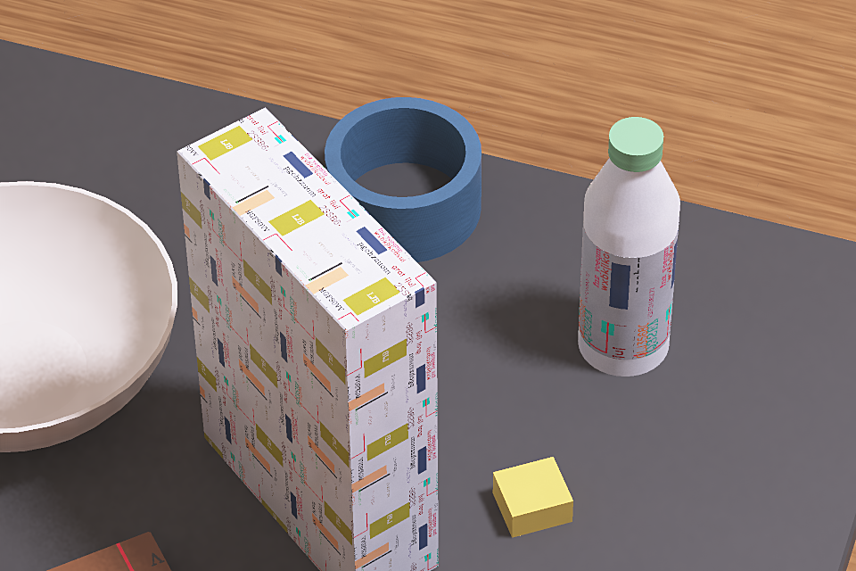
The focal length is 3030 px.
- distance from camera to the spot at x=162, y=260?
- The z-distance from the camera to the spot at x=162, y=260 is 5.8 ft.
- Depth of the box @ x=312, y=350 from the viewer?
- Relative to the camera, the box @ x=312, y=350 sits at a depth of 5.0 ft.
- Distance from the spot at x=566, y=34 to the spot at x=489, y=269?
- The spot at x=489, y=269 and the spot at x=566, y=34 are 3.6 ft apart.
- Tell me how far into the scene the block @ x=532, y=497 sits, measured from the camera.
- Measured from the camera, the block @ x=532, y=497 is 5.5 ft away.
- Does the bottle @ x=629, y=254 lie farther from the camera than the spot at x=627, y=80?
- no
